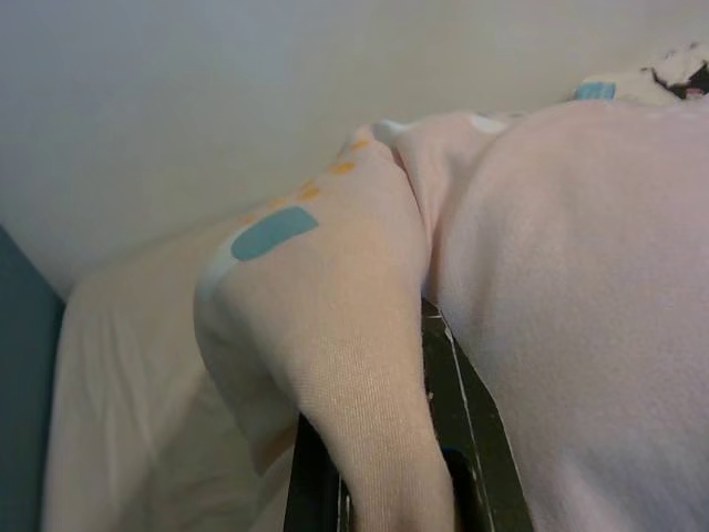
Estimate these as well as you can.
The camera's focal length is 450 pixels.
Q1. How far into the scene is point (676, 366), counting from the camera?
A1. Around 7.1 cm.

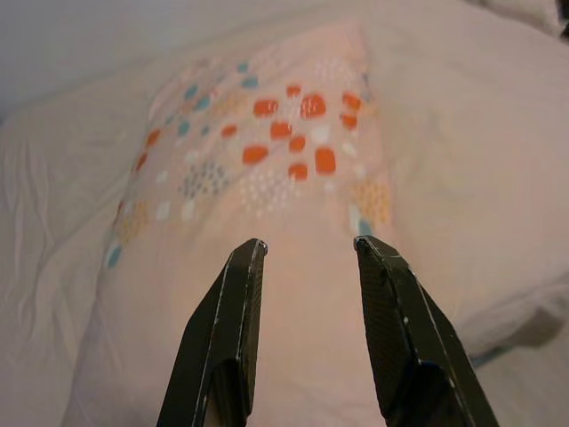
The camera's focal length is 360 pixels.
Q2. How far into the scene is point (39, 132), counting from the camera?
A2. Around 80.1 cm.

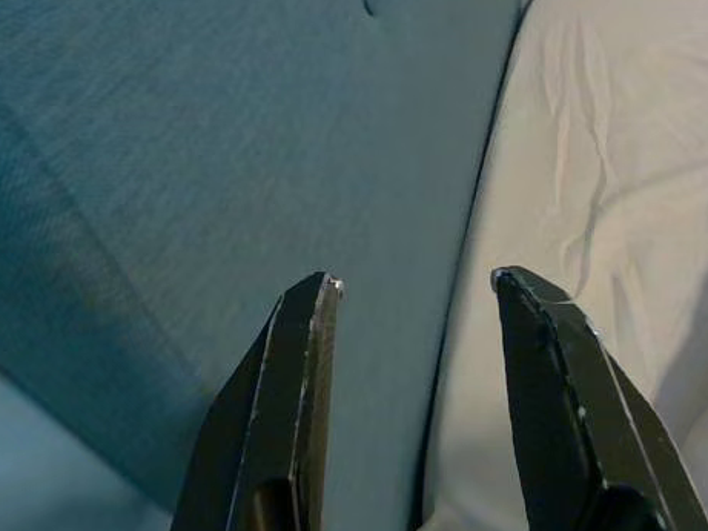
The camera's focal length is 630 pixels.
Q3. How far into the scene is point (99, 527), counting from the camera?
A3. Around 29.4 cm.

